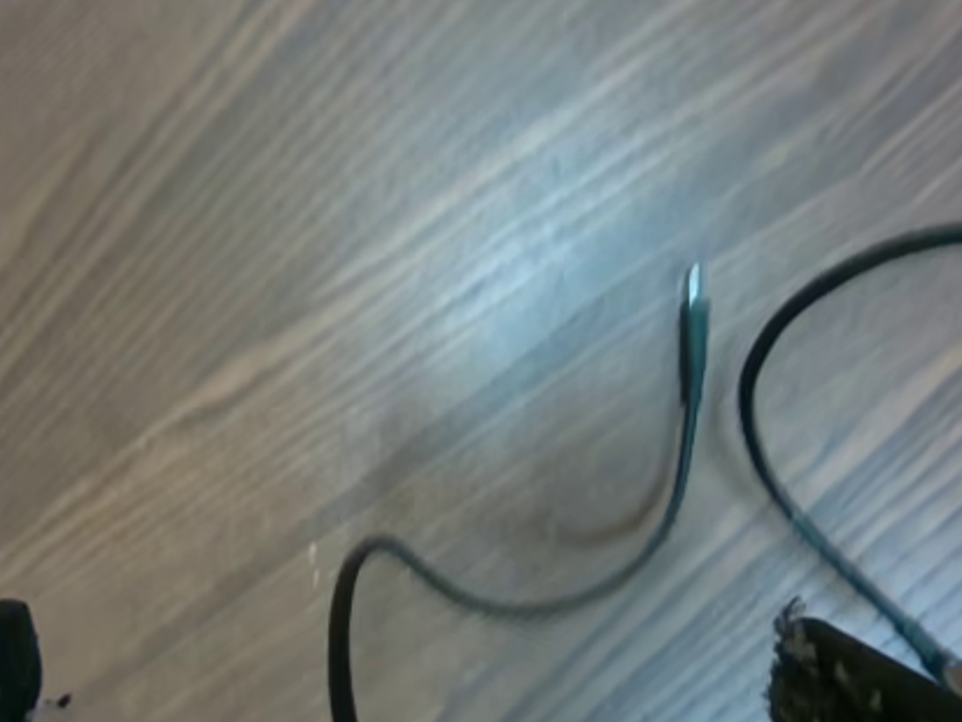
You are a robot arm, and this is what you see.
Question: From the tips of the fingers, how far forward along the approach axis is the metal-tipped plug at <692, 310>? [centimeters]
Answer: Measured along the approach axis, the fingertips are short of the metal-tipped plug at <692, 310> by 19.6 cm.

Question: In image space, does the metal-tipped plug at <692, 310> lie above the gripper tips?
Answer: Yes.

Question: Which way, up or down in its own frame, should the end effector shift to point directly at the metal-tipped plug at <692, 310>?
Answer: In the end effector's frame, the vertical direction toward the metal-tipped plug at <692, 310> is down.

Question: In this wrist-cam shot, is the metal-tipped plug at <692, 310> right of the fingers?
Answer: yes

